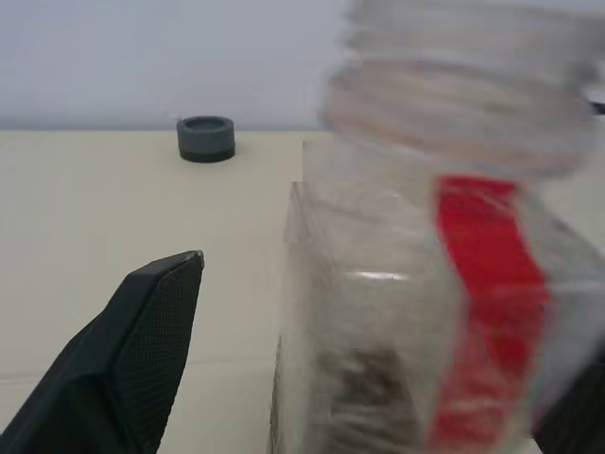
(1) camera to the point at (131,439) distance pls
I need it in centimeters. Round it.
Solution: 6 cm
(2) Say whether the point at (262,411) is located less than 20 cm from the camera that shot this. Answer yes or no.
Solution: yes
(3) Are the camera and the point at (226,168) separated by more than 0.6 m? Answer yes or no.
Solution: no
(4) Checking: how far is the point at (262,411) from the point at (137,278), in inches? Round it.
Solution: 4 in
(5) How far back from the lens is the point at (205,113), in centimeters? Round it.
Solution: 49 cm
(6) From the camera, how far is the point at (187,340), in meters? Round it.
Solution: 0.09 m
